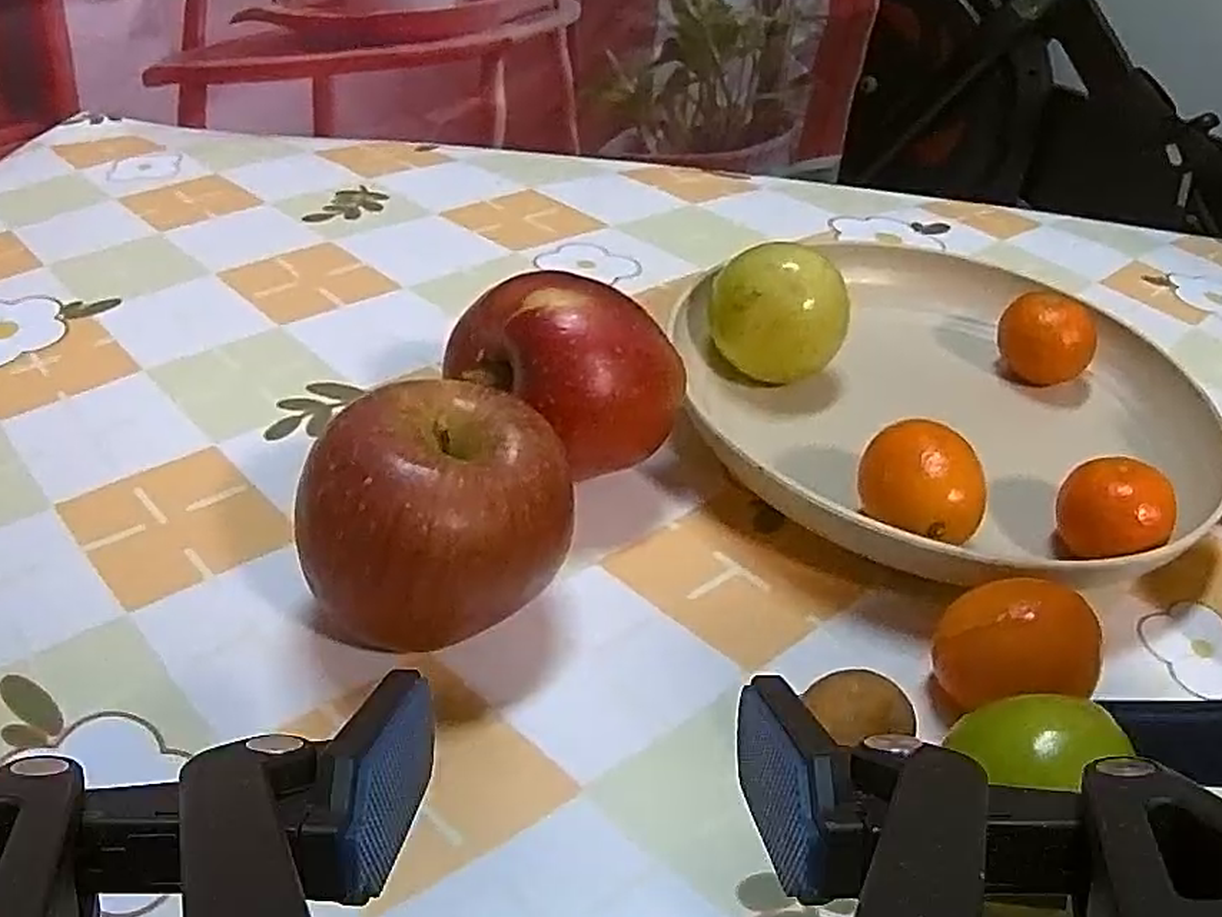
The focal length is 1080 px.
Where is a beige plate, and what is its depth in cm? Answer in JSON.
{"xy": [923, 334], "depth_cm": 40.5}
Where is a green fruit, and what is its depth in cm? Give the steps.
Position in the image: (780, 301)
Edges: (778, 243), (778, 384)
Size in the image = 384 - 243 = 141 px
Physical size ~ 4.7 cm
Depth = focal length * physical size / size in the image = 1080 * 4.7 / 141 = 36.0 cm
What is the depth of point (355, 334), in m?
0.39
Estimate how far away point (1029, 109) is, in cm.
131.1
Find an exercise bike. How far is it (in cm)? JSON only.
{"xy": [962, 113], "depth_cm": 138.0}
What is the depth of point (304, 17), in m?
0.86
